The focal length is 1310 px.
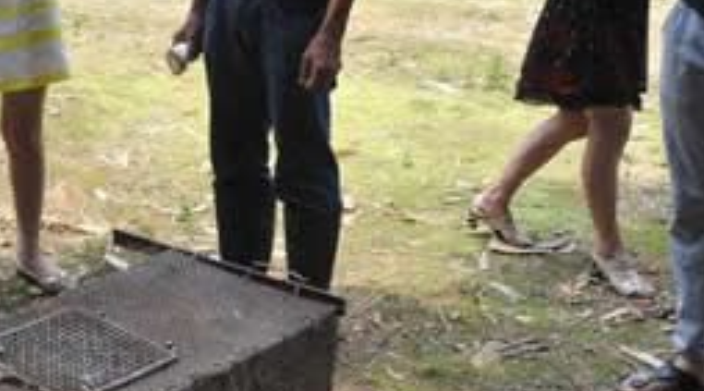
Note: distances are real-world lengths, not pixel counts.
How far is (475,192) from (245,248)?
188 cm

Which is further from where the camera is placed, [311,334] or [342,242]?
[342,242]

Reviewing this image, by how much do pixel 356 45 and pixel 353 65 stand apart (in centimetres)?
46

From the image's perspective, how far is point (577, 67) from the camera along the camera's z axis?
4721 mm

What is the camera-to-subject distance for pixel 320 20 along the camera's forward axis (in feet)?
12.8

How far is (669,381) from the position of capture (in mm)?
4178

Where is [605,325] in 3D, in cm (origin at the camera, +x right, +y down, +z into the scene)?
(88, 45, 474)

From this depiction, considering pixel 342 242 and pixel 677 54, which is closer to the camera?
pixel 677 54

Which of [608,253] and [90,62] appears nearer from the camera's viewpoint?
[608,253]

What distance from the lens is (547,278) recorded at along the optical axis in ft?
16.8

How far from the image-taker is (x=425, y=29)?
9.15 m

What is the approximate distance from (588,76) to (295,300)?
1.85m

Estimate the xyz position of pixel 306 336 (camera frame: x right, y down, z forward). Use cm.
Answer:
(-11, 34, 318)

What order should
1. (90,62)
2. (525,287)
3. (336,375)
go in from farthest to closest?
1. (90,62)
2. (525,287)
3. (336,375)

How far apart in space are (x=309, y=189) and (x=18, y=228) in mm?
1364

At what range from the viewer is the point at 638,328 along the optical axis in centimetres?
473

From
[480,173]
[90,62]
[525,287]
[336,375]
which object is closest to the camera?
[336,375]

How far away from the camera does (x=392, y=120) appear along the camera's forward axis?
23.0ft

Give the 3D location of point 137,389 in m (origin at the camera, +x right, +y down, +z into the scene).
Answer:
(-0.46, 0.41, 2.78)

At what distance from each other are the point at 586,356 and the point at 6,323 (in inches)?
85.3

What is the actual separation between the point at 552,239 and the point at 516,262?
0.94 feet

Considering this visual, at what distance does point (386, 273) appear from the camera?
508 cm

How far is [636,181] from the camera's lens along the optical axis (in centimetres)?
629
